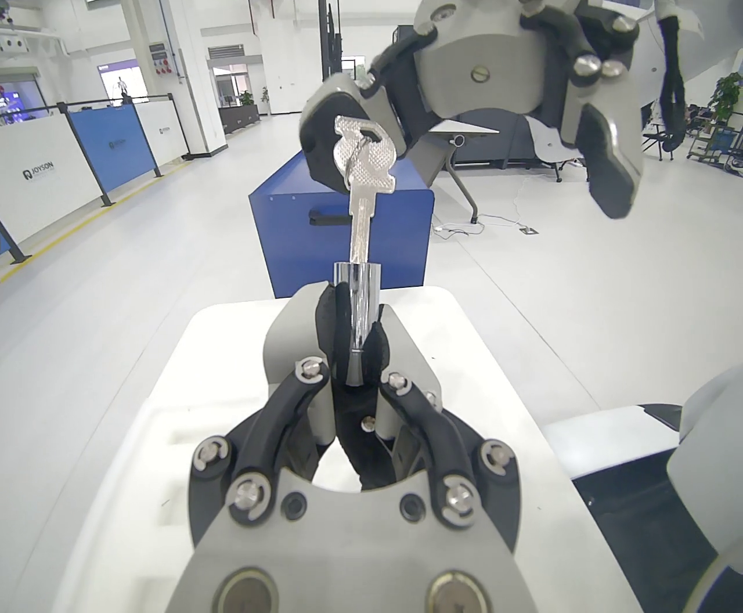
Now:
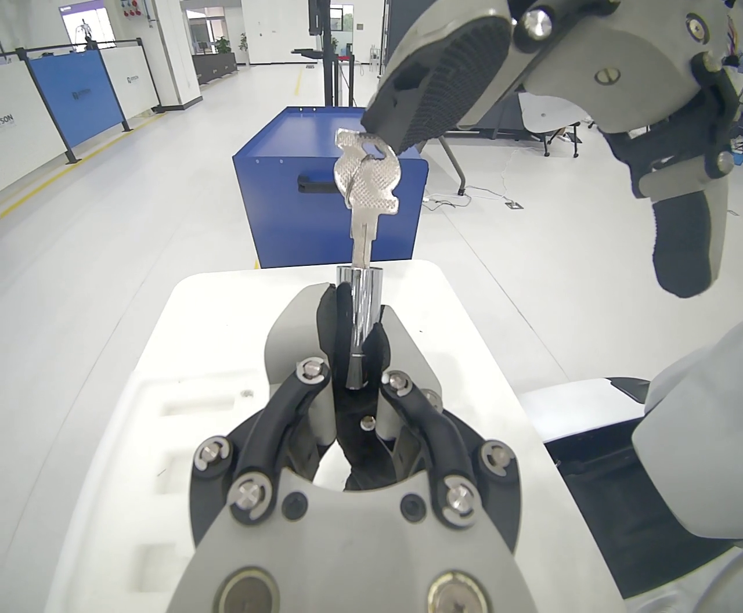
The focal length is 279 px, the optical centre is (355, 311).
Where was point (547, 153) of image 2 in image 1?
[559, 179]
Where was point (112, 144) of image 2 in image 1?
[145, 189]
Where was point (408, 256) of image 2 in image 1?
[420, 283]
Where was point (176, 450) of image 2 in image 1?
[181, 479]
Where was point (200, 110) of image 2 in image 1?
[225, 157]
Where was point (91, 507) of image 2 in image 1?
[95, 534]
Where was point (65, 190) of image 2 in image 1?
[100, 230]
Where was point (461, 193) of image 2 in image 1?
[474, 221]
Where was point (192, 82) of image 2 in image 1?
[218, 132]
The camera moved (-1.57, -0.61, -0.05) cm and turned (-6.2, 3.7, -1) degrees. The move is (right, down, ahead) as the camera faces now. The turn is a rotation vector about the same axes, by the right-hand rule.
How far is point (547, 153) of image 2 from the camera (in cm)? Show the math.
Match in image 1: (559, 179)
Lens distortion: too large to triangulate
Depth ≈ 354.1 cm
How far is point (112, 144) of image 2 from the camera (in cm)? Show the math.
Match in image 1: (145, 189)
Lens distortion: too large to triangulate
Depth ≈ 349.4 cm
